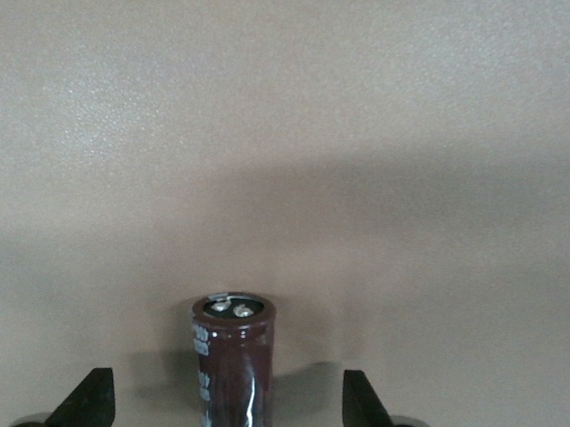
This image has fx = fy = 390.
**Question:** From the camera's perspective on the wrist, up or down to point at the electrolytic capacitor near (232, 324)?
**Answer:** up

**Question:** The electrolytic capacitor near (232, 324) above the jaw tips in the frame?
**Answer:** yes

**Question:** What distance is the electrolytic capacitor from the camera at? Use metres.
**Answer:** 0.125

